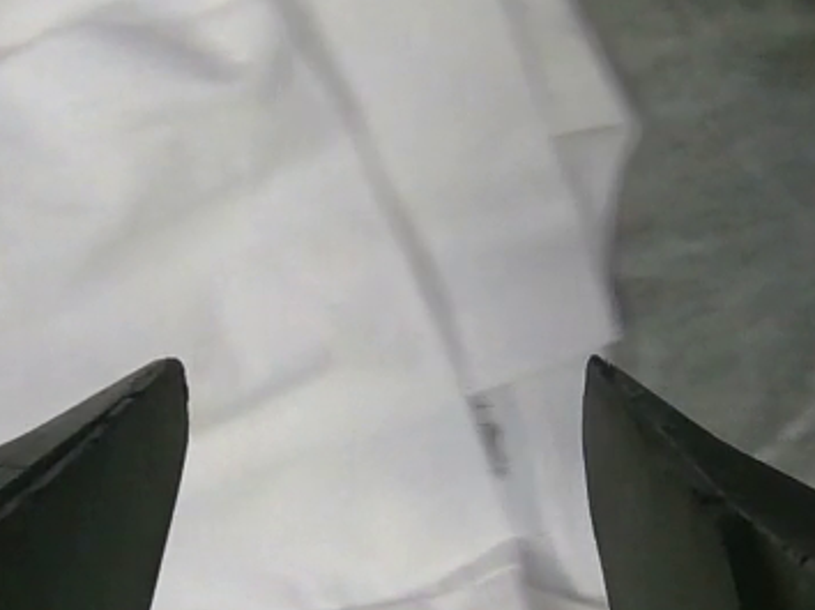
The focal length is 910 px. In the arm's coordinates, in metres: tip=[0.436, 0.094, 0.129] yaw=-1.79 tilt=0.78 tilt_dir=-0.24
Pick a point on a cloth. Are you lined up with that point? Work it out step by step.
Cloth: at (180, 51)
Spot straight below the gripper: (391, 298)
Gap right in the image ≈ -0.060 m
Gap up in the image ≈ 0.071 m
Image right, in the arm's axes = (cos(yaw), sin(yaw)) = (cos(-1.79), sin(-1.79)) = (-0.217, -0.976)
Image up, in the arm's axes = (-sin(yaw), cos(yaw)) = (0.976, -0.217)
Move = gap right · image right + gap up · image up = -0.060 · (-0.217, -0.976) + 0.071 · (0.976, -0.217) = (0.082, 0.043) m
Goal = tip + move = (0.436, 0.094) + (0.082, 0.043) = (0.518, 0.137) m
Distance to move = √(0.082² + 0.043²) = 0.093 m
Lined up (within 0.02 m)? 0.093 ≥ 0.02, so no
